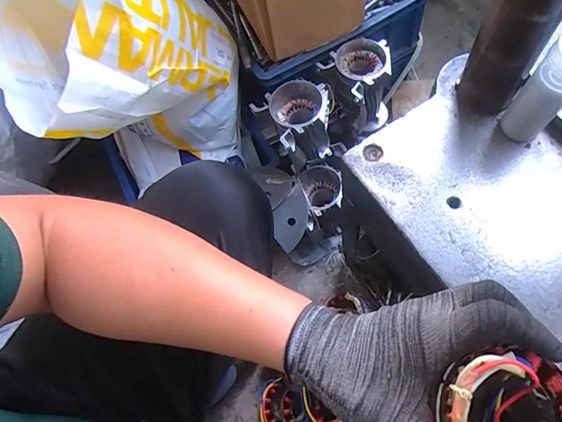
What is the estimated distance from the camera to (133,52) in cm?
45.4

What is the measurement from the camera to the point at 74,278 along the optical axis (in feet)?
1.03

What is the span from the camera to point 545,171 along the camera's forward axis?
363mm

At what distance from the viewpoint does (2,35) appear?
474 mm

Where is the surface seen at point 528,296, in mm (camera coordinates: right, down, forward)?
(230, 79, 325)

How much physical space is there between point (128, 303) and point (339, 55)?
21.94 inches

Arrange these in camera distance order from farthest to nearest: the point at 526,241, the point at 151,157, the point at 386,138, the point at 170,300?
the point at 151,157, the point at 386,138, the point at 526,241, the point at 170,300

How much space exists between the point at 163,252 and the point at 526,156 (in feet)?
1.22

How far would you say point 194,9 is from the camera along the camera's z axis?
22.08 inches

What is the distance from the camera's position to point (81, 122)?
451 mm

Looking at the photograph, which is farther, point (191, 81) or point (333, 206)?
point (333, 206)

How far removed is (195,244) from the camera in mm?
334

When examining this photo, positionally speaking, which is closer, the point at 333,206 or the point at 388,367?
the point at 388,367

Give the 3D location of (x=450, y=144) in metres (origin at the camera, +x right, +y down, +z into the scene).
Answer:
(0.189, -0.074, 0.392)

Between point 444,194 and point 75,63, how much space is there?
0.41 meters

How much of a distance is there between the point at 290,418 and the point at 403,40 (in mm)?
771

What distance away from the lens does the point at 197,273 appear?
31.4 centimetres

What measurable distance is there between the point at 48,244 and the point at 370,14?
664mm

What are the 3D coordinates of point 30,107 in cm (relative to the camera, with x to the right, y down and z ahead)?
(-26.5, -11.4, 44.8)

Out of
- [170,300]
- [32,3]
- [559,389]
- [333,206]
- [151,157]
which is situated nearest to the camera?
[559,389]

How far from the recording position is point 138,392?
16.24 inches

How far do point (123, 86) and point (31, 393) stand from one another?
0.32 meters
